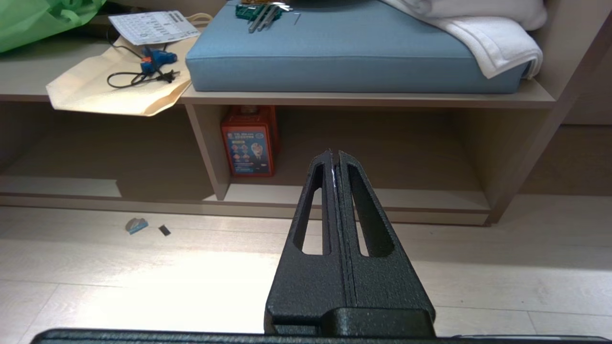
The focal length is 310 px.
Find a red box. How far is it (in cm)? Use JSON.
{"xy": [245, 128], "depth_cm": 87.2}
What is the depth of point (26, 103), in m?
1.083
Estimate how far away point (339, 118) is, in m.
1.181
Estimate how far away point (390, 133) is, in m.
1.114
